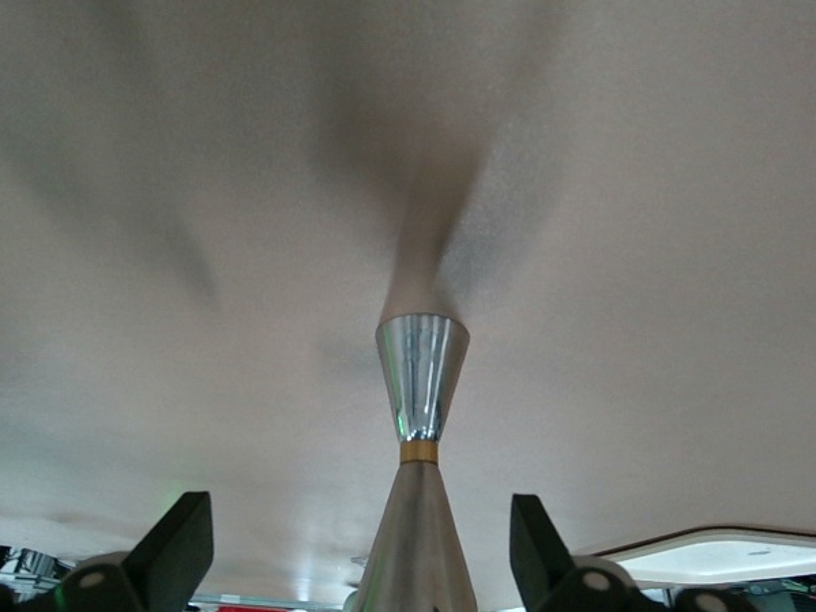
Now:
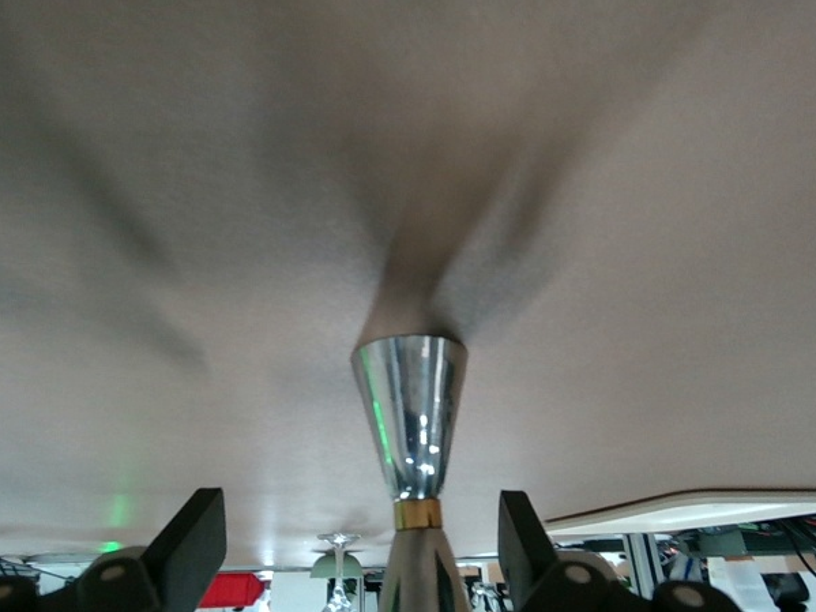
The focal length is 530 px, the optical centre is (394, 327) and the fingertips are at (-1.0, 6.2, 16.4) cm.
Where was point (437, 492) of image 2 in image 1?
[436, 438]
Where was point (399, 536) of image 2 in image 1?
[401, 470]
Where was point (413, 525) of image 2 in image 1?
[413, 458]
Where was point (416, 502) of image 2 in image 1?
[417, 441]
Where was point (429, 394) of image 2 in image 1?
[436, 358]
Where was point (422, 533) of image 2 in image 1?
[421, 468]
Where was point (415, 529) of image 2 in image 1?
[415, 462]
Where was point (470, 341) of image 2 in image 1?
[470, 323]
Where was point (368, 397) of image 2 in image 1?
[387, 362]
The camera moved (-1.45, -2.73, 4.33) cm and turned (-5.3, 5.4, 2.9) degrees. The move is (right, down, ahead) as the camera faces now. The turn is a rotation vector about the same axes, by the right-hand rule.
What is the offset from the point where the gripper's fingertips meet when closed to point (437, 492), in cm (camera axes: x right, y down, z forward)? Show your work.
Same point in image 1: (436, 438)
Lens distortion: small
Without the rotation = (436, 438) rotated by (5.3, -5.4, -2.9) degrees = (390, 386)
Parallax in y = 386 - 492 = -106 px
Pixels from centre = 386 - 327 = 59 px
Depth = (focal length × move down - pixels from centre × move ahead) / parallax = (530 × (-2.73) - 59 × 4.33) / (-106) = (-1446.9 - 255.47) / (-106) = -1702.37 / (-106) = 16.1 cm
Right of the camera = (x - centre x) × depth / focal length = (437 - 394) × 16.1 / 530 = 1.3 cm
Down from the camera = (y - centre y) × depth / focal length = (492 - 327) × 16.1 / 530 = 5.0 cm
From the fingertips = (right, down, depth) - fingertips = (1.3, 5.0, 16.1) - (-1.0, 6.2, 16.4) = (2.3, -1.2, -0.3) cm
Would closing now pinch that exact spot? maybe
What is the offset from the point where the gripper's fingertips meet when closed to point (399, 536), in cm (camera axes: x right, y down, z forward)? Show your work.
Same point in image 1: (401, 470)
Lens distortion: small
Without the rotation = (401, 470) rotated by (5.3, -5.4, -2.9) degrees = (357, 420)
Parallax in y = 420 - 536 = -116 px
Pixels from centre = 420 - 327 = 93 px
Depth = (focal length × move down - pixels from centre × move ahead) / parallax = (530 × (-2.73) - 93 × 4.33) / (-116) = (-1446.9 - 402.69) / (-116) = -1849.59 / (-116) = 15.9 cm
Right of the camera = (x - centre x) × depth / focal length = (399 - 394) × 15.9 / 530 = 0.1 cm
Down from the camera = (y - centre y) × depth / focal length = (536 - 327) × 15.9 / 530 = 6.3 cm
From the fingertips = (right, down, depth) - fingertips = (0.1, 6.3, 15.9) - (-1.0, 6.2, 16.4) = (1.1, 0.1, -0.5) cm
Would closing now pinch that exact spot? yes
